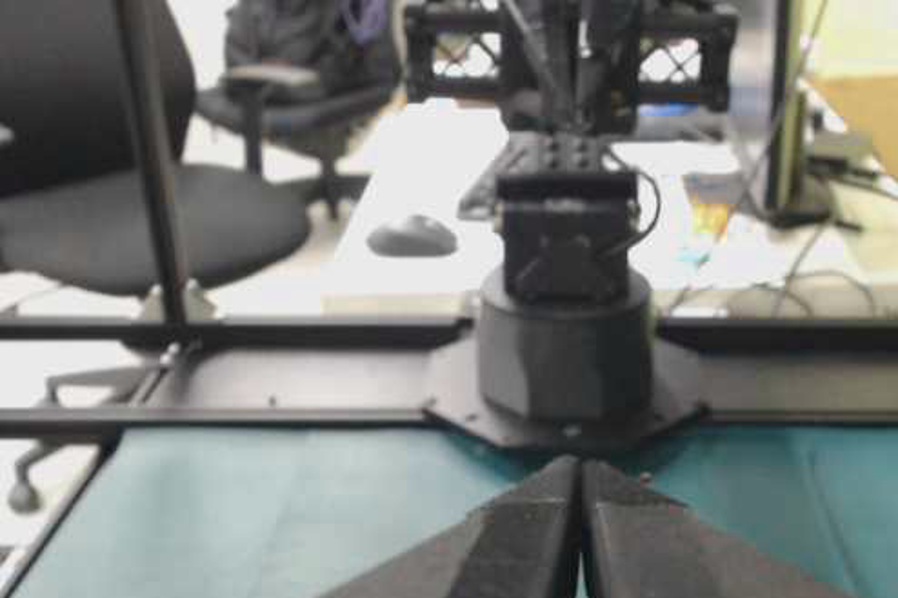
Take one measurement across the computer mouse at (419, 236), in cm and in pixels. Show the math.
Physical size ~ 10.2 cm
Endpoints: (369, 236), (455, 236)
Apparent size = 455 - 369 = 86 px
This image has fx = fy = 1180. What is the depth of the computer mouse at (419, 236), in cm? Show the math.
Depth = focal length * physical size / apparent size = 1180 * 10.2 / 86 = 140.0 cm
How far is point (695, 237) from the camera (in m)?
1.405
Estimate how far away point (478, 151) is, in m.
1.810
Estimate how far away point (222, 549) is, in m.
0.700
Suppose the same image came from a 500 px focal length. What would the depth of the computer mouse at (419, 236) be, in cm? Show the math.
Depth = focal length * physical size / apparent size = 500 * 10.2 / 86 = 59.3 cm
